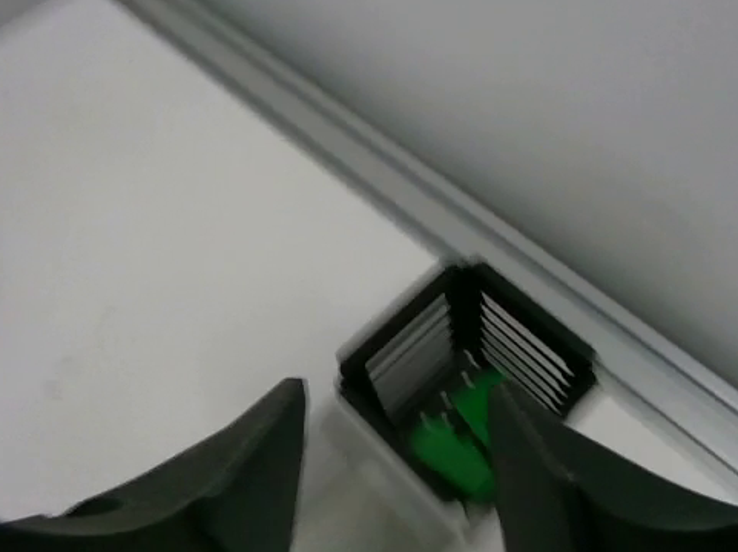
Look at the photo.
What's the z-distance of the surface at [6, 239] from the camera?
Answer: 45.6 cm.
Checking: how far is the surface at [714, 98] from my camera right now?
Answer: Maybe 23.7 cm.
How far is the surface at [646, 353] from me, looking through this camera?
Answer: Estimated at 35.0 cm.
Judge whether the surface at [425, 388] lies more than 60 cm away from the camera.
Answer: no
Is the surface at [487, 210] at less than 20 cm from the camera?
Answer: no
